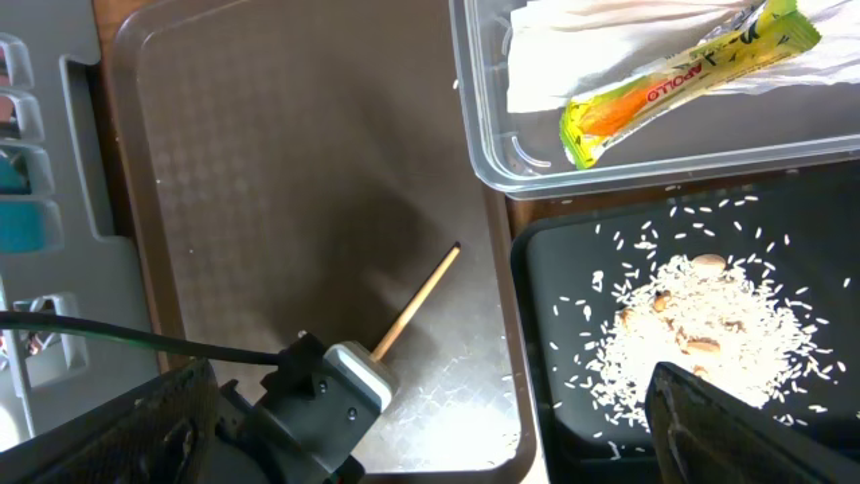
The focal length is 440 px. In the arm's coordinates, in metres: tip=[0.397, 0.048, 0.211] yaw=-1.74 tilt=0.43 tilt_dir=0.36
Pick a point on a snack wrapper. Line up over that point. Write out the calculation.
Snack wrapper: pixel (771, 35)
Where the gripper would land: (497, 274)
Error right in the picture ≈ 0.143 m
Error up in the picture ≈ 0.135 m
Picture right, in the arm's axes = (cos(yaw), sin(yaw)) = (cos(-1.74), sin(-1.74)) = (-0.168, -0.986)
Picture up, in the arm's axes = (-sin(yaw), cos(yaw)) = (0.986, -0.168)
Move = error right × picture right + error up × picture up = 0.143 × (-0.168, -0.986) + 0.135 × (0.986, -0.168) = (0.109, -0.164) m
Goal = tip + move = (0.397, 0.048) + (0.109, -0.164) = (0.506, -0.116) m
Distance to move = √(0.109² + (-0.164)²) = 0.197 m
Lined up to begin with (within 0.02 m)? 0.197 ≥ 0.02, so no
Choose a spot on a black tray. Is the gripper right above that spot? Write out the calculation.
Black tray: pixel (808, 206)
Where the gripper would land: (497, 274)
Error right in the picture ≈ 0.182 m
Error up in the picture ≈ 0.047 m
Picture right, in the arm's axes = (cos(yaw), sin(yaw)) = (cos(-1.74), sin(-1.74)) = (-0.168, -0.986)
Picture up, in the arm's axes = (-sin(yaw), cos(yaw)) = (0.986, -0.168)
Move = error right × picture right + error up × picture up = 0.182 × (-0.168, -0.986) + 0.047 × (0.986, -0.168) = (0.016, -0.187) m
Goal = tip + move = (0.397, 0.048) + (0.016, -0.187) = (0.413, -0.139) m
Distance to move = √(0.016² + (-0.187)²) = 0.188 m
Lined up (within 0.02 m)? 0.188 ≥ 0.02, so no
